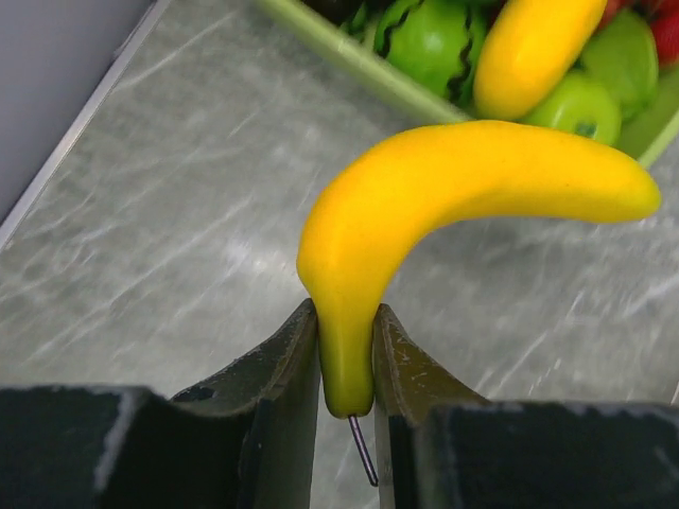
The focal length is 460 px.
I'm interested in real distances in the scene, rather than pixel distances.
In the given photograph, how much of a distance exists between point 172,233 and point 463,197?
26.0cm

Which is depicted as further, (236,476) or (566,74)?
(566,74)

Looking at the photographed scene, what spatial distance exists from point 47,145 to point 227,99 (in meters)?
0.137

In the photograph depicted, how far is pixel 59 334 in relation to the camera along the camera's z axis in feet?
1.107

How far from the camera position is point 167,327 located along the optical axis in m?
0.340

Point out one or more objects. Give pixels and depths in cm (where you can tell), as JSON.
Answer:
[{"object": "lime-green tray", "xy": [376, 90]}, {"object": "yellow banana", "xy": [430, 202], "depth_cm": 13.9}, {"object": "grey marbled worktop", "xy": [133, 244], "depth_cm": 34.5}]

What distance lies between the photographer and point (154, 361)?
13.29 inches

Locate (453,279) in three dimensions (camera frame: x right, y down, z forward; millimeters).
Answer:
(89, 19, 351)

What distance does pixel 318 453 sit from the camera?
33.5 centimetres

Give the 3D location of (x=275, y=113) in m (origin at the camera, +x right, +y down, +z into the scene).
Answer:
(-0.049, -0.109, 0.358)

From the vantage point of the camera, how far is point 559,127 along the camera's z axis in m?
0.289

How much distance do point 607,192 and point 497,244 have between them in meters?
0.187

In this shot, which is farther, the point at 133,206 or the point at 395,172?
the point at 133,206

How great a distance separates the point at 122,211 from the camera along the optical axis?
1.139 feet

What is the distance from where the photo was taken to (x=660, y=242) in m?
0.359

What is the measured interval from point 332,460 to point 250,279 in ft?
0.480

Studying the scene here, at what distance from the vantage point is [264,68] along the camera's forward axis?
362 millimetres

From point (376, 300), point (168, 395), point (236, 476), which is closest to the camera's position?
point (236, 476)
